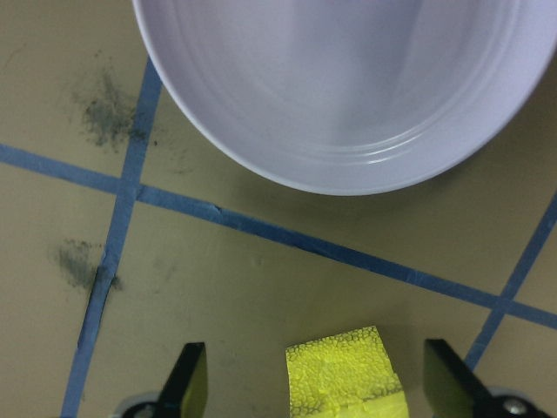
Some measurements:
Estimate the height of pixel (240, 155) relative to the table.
It's 24 millimetres up.
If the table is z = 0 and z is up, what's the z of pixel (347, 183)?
It's 22 millimetres up.
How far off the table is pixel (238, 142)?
Its height is 19 millimetres.
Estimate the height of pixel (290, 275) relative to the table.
It's 0 millimetres up.
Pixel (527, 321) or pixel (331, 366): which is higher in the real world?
It's pixel (331, 366).
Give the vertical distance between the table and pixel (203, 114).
It's 20 millimetres up.
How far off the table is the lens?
It's 223 millimetres up.
